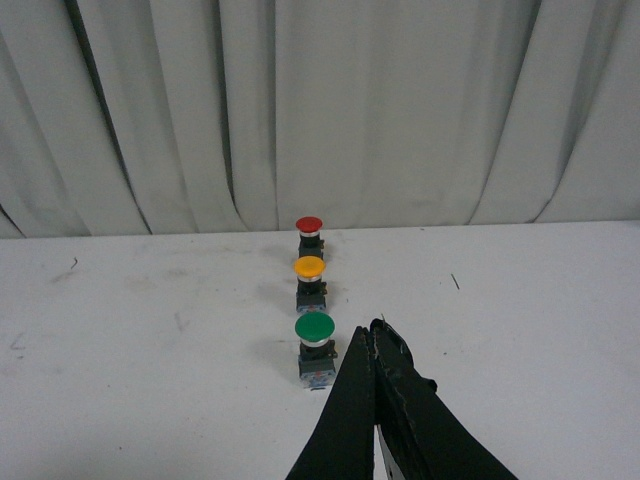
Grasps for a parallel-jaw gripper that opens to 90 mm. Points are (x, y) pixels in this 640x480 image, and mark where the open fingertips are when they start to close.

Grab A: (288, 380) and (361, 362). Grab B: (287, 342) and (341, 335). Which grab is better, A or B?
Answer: B

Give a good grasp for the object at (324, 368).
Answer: [[286, 348], [345, 345]]

